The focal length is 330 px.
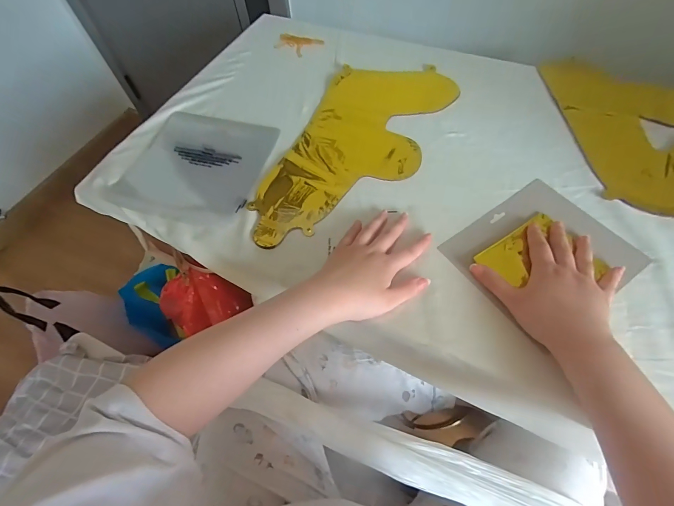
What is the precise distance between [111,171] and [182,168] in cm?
11.0

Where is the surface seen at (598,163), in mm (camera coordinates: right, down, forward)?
(377, -129, 482)

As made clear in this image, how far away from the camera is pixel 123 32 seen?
4.445ft

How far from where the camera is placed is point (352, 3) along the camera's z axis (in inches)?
32.85

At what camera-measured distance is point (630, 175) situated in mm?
460

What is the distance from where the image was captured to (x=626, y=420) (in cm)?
28.3

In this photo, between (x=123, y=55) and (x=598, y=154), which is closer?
(x=598, y=154)

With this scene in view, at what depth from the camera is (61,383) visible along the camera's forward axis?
685 mm

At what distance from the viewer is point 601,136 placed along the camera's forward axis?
1.660ft

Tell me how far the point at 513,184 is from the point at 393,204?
6.84 inches

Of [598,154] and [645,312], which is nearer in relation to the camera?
[645,312]

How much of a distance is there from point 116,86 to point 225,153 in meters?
1.902

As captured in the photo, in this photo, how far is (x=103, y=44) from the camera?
1.471 meters

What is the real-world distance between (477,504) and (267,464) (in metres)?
0.282

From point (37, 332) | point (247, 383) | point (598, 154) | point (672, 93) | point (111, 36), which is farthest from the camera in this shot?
point (111, 36)

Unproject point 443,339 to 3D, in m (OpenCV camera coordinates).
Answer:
(0.117, 0.096, 0.370)

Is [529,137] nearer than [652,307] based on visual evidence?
No

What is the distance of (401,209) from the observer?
46.4 cm

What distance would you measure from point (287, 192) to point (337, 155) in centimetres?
10.1

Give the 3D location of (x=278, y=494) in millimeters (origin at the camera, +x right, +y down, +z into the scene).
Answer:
(-82, 338, 468)

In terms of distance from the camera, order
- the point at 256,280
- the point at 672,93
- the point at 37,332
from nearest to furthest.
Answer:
the point at 256,280 < the point at 672,93 < the point at 37,332

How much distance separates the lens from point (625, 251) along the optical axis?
0.405m

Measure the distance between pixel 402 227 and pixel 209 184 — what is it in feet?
0.960
